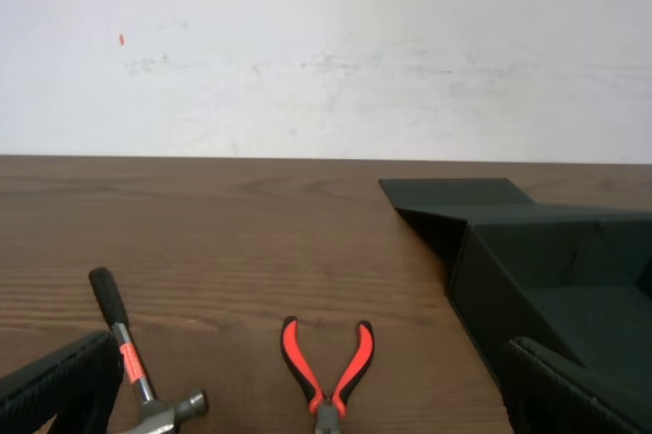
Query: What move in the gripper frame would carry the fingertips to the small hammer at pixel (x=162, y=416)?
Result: left 9.3 centimetres / down 14.3 centimetres / forward 9.0 centimetres
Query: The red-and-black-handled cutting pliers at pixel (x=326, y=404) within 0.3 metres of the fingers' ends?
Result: yes
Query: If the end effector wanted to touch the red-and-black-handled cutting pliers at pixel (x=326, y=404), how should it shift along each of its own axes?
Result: right 0.8 centimetres / down 15.1 centimetres / forward 10.5 centimetres
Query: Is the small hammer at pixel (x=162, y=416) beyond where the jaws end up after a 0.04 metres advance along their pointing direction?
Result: yes
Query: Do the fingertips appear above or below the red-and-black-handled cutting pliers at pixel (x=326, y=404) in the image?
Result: above
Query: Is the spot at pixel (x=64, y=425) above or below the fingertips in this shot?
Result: below
